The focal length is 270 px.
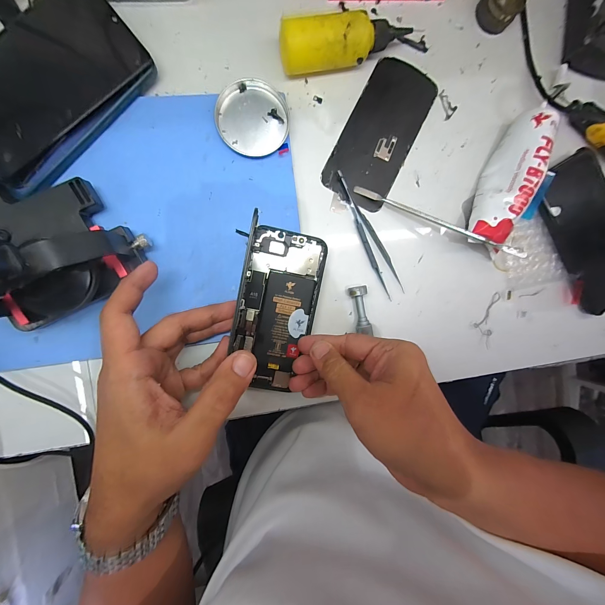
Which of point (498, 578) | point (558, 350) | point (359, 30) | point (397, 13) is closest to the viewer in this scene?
point (498, 578)

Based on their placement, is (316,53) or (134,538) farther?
(316,53)

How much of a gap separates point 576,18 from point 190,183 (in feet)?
1.448

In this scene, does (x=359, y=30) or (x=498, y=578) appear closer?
(x=498, y=578)

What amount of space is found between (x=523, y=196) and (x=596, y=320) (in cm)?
17.4

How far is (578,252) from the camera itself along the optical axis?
289mm

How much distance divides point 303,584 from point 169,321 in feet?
0.662

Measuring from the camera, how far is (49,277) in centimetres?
19.0

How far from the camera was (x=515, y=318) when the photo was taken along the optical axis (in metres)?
0.293

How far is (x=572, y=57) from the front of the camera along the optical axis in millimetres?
283

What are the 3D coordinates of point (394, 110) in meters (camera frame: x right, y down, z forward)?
(0.091, -0.191, 0.271)

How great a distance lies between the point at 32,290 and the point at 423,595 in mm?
329

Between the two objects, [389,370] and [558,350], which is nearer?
[389,370]

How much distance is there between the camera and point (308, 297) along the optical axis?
255 mm

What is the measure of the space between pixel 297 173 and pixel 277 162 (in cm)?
2.1

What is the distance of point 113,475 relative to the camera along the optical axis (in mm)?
164

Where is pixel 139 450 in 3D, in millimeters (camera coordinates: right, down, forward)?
(-95, 86, 159)

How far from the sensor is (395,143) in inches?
10.70

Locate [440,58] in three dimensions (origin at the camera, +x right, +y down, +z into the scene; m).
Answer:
(0.140, -0.249, 0.278)

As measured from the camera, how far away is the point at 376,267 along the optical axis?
0.271 m

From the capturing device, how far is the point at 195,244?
246 mm

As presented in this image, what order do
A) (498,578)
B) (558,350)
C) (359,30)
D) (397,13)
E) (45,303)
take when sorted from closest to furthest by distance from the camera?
(498,578) < (45,303) < (359,30) < (397,13) < (558,350)

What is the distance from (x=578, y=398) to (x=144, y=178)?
1.733 metres
